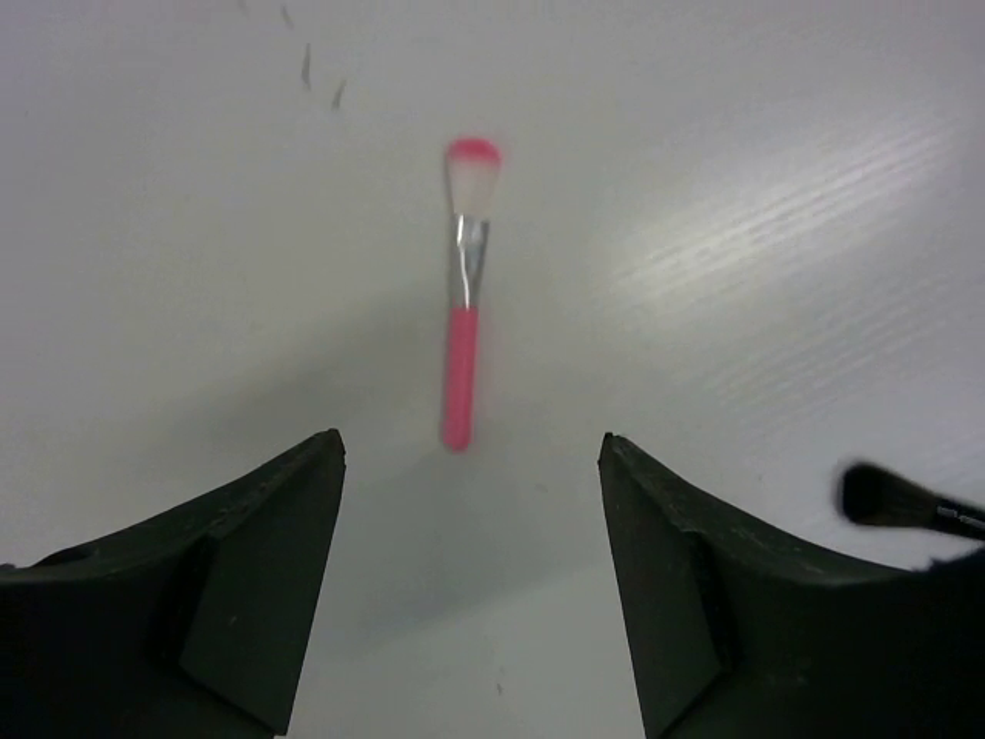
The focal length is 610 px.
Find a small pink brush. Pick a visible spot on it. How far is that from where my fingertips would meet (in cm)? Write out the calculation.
Where the fingertips would meet: at (470, 445), depth ≈ 14.9 cm
Small pink brush: at (473, 157), depth ≈ 23.7 cm
Forward = object depth - fingertip depth = 23.7 - 14.9 = 8.8 cm
Right of the fingertips ≈ -0.3 cm
Down from the fingertips ≈ -10.2 cm
Straight-line distance = √(forward² + right² + down²) = √(8.8² + (-0.3)² + (-10.2)²) = 13.5 cm
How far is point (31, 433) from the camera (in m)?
0.270
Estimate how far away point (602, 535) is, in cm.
25.1
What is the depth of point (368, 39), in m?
0.236
